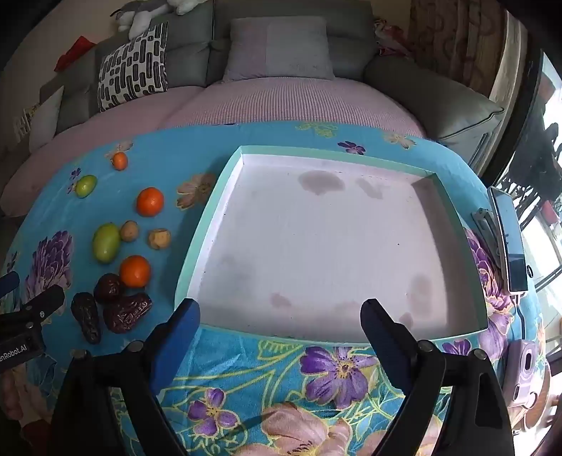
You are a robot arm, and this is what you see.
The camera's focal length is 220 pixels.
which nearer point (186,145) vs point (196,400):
Point (196,400).
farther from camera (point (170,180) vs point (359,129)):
Point (359,129).
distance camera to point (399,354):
6.3cm.
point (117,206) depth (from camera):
26.5cm.
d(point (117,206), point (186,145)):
16.8cm.
